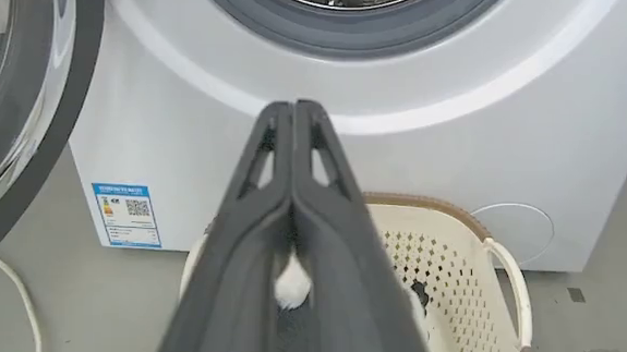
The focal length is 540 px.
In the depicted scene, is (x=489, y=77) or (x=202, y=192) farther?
(x=202, y=192)

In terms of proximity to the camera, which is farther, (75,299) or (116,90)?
(75,299)

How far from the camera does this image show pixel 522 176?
0.576 meters

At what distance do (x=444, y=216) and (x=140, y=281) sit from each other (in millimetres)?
388

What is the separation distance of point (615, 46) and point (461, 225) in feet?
0.767

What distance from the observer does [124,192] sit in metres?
0.632

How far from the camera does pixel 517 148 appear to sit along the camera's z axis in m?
0.550

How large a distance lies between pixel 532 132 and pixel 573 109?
0.044 meters

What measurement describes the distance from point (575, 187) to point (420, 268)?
0.191m

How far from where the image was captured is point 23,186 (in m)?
0.423

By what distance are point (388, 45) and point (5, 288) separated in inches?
22.33

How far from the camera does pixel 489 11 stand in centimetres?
47.4

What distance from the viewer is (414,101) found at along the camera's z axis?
21.14 inches

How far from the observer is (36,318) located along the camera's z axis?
0.658 meters

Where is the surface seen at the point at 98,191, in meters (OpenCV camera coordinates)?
(-0.253, 0.018, 0.632)

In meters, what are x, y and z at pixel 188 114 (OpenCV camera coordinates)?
(-0.131, -0.063, 0.548)

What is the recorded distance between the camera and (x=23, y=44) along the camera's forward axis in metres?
0.348

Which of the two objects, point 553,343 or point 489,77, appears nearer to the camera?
point 489,77

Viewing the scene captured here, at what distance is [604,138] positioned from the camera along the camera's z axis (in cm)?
53.5

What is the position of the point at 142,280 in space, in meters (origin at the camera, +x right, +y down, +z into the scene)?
(-0.218, 0.131, 0.701)

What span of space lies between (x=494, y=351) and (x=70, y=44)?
0.447 metres
